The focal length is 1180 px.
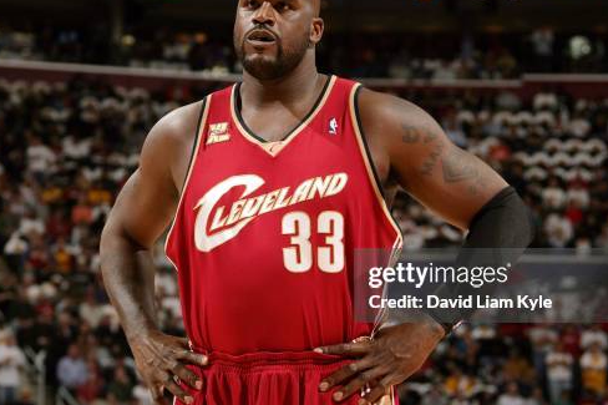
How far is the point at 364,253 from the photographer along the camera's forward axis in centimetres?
335

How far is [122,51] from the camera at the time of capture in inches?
966

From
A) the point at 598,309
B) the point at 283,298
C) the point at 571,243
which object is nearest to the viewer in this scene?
the point at 283,298

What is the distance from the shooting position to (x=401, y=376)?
10.9ft

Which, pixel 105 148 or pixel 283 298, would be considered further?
pixel 105 148

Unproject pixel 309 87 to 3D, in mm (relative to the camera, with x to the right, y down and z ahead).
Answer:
(17, -346, 3574)

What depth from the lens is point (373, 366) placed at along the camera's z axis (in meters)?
3.28

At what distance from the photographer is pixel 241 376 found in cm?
333

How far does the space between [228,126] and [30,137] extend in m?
16.0

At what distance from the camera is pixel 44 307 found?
44.5 ft

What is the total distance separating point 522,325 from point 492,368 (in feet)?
2.02

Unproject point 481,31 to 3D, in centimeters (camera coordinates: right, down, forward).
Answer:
(424, -408, 2833)

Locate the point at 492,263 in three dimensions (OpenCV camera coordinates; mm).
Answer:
(536, 174, 3371)

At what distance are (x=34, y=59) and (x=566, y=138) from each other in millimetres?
10602

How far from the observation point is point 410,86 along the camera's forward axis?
2433 centimetres

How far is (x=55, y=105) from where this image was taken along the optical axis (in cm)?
2124

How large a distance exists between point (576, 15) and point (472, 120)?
7.34 meters

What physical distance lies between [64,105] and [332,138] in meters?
18.6

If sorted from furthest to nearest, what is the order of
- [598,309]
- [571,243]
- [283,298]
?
1. [571,243]
2. [598,309]
3. [283,298]

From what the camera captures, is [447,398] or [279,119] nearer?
[279,119]

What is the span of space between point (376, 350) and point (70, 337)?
1038 cm

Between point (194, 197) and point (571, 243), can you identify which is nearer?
point (194, 197)

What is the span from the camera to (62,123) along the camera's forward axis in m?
20.5
